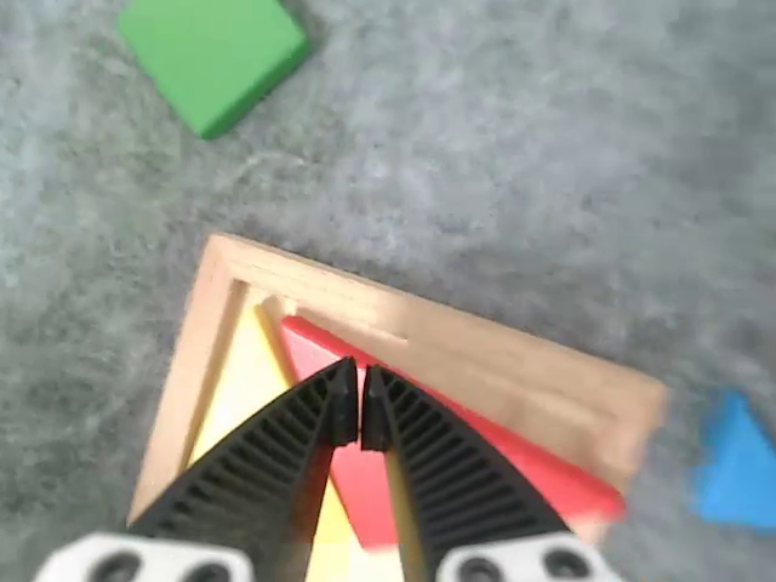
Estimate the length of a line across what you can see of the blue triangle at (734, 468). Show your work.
Real size ≈ 3.4 cm
Edges: (734, 392), (734, 523)
Size in pixels = 523 - 392 = 131 px
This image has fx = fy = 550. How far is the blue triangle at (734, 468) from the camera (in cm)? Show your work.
Distance = focal length · real size / size in pixels = 550 · 3.4 / 131 = 14.3 cm
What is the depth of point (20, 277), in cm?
15.6
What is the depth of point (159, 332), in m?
0.154
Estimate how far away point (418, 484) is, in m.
0.089
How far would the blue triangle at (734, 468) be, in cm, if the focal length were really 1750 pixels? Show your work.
Distance = focal length · real size / size in pixels = 1750 · 3.4 / 131 = 45.4 cm
